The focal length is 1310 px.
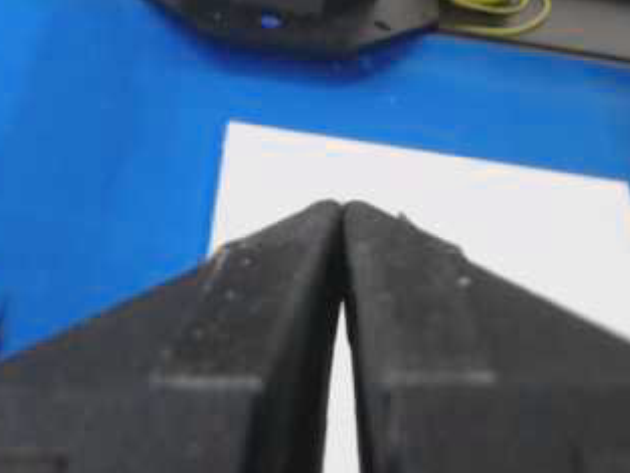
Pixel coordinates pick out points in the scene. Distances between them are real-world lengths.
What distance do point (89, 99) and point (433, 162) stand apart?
0.529 ft

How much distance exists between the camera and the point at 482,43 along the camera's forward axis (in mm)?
714

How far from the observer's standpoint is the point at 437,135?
0.626 metres

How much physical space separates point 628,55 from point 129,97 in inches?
11.84

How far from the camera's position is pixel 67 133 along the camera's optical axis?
0.577m

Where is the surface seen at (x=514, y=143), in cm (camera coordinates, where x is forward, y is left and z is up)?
(63.1, -9.7, 4.5)

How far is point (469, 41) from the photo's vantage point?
0.715 m

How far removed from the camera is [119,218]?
0.530m

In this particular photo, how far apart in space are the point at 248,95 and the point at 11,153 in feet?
0.408

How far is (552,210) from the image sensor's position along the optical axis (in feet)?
1.923

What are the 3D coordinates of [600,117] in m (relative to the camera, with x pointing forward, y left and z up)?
(0.666, -0.147, 0.061)

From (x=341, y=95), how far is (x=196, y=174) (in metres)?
0.110

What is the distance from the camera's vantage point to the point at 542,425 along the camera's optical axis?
80 mm

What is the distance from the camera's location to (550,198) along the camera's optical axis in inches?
23.40

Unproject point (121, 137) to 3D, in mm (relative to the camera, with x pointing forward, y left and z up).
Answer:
(581, 86, 44)

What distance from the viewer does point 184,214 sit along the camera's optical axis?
1.769 ft

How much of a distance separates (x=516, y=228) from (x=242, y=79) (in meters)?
0.159
